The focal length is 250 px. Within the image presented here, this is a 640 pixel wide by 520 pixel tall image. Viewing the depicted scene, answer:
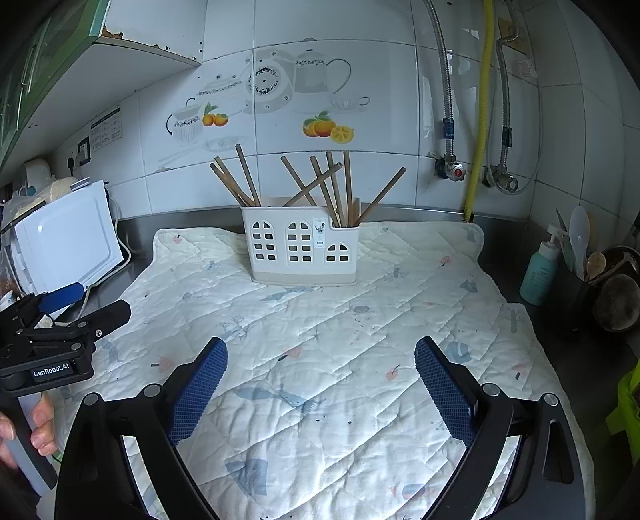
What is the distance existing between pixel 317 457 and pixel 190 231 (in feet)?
1.731

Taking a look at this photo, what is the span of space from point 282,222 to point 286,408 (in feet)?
0.879

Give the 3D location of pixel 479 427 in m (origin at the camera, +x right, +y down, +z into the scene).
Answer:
(0.045, 0.044, 0.048)

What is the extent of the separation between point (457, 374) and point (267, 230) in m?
0.359

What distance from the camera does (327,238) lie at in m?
0.389

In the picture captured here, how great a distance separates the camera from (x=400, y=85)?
1.175 feet

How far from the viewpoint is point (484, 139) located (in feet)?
1.157

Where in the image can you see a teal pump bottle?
(540,272)

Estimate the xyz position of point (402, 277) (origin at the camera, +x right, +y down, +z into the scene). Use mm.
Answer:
(156, 10, 442)

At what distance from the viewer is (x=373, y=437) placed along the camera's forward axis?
19.3 cm

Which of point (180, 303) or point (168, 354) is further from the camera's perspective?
point (180, 303)

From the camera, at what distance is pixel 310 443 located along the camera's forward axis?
0.629 ft

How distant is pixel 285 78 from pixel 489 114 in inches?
16.17

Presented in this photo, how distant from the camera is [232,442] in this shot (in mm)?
188

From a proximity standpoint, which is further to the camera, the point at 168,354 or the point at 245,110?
the point at 245,110

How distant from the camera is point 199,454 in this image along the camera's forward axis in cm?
16.9

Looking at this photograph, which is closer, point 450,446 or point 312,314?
point 450,446

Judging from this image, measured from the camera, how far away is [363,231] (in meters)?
0.483
